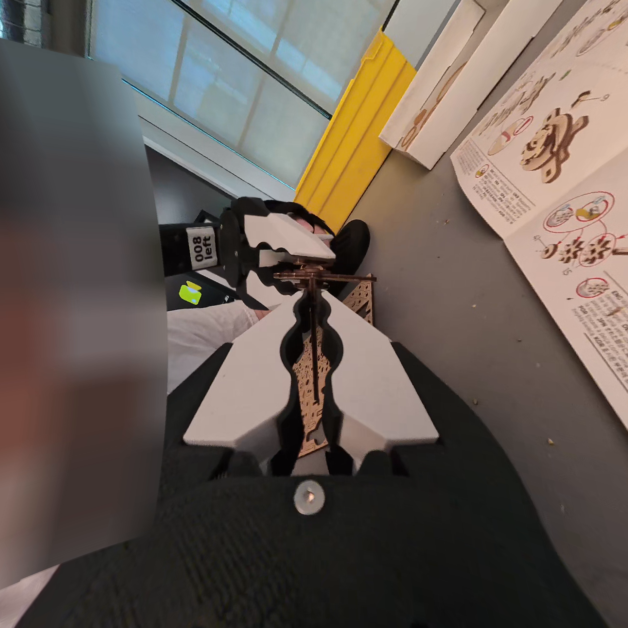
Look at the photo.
<question>Depth of the surface at <220, 116> from the viewer? (in metres) Roughly is fine. Number only.</question>
<answer>2.4</answer>
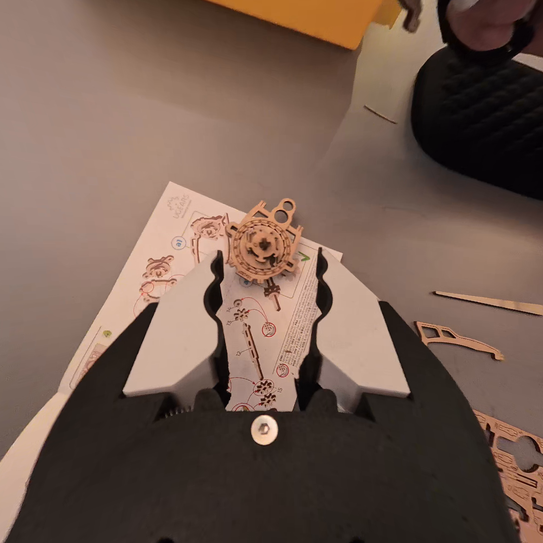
<question>Depth of the surface at <502, 252> from the viewer? (in metres) Roughly is fine. Number only.</question>
<answer>0.2</answer>
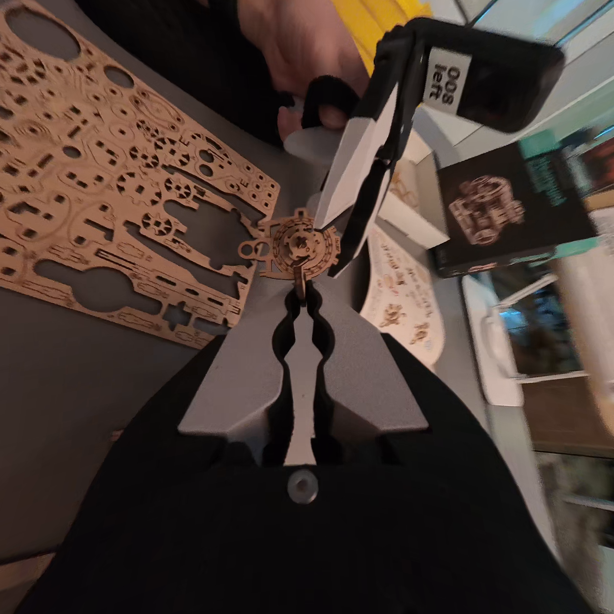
<question>Depth of the surface at <302, 61> from the viewer? (in metres) Roughly is fine. Number only.</question>
<answer>0.2</answer>
